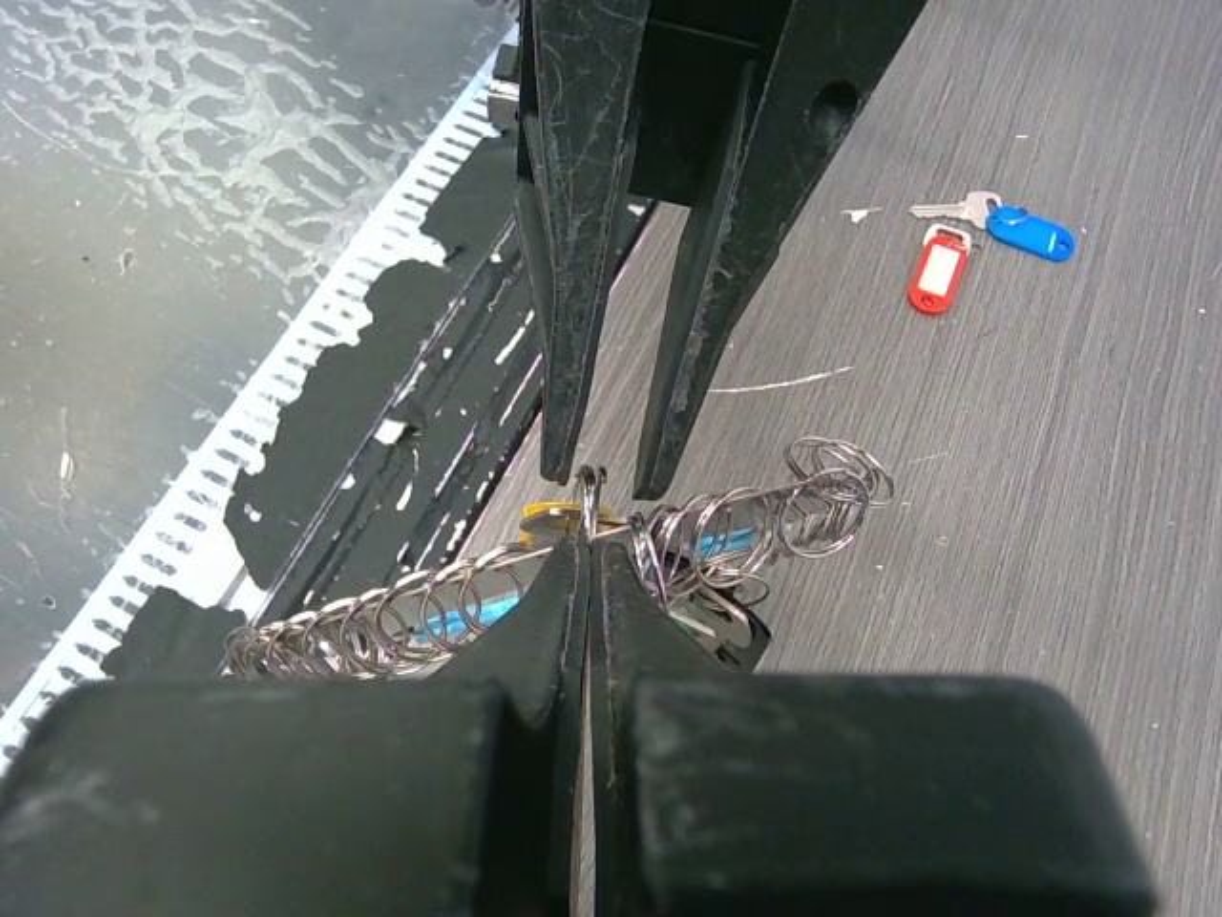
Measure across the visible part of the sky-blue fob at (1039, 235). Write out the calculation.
Physical size ≈ 4.9 cm
Edges: (990, 216), (1073, 249)
Apparent size = sqrt((1073 - 990)^2 + (249 - 216)^2) = 89 px
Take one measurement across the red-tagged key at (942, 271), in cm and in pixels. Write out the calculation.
Physical size ≈ 2.4 cm
Edges: (918, 263), (961, 278)
Apparent size = sqrt((961 - 918)^2 + (278 - 263)^2) = 46 px
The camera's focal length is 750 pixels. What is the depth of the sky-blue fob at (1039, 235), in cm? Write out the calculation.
Distance = focal length * physical size / apparent size = 750 * 4.9 / 89 = 41.3 cm
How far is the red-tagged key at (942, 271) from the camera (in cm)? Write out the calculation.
Distance = focal length * physical size / apparent size = 750 * 2.4 / 46 = 39.1 cm
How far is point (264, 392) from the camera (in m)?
0.354
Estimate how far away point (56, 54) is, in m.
0.422
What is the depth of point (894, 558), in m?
0.341
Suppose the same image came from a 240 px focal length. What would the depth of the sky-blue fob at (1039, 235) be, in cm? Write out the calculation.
Distance = focal length * physical size / apparent size = 240 * 4.9 / 89 = 13.2 cm
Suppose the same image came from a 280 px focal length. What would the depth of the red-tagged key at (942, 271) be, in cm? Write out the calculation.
Distance = focal length * physical size / apparent size = 280 * 2.4 / 46 = 14.6 cm
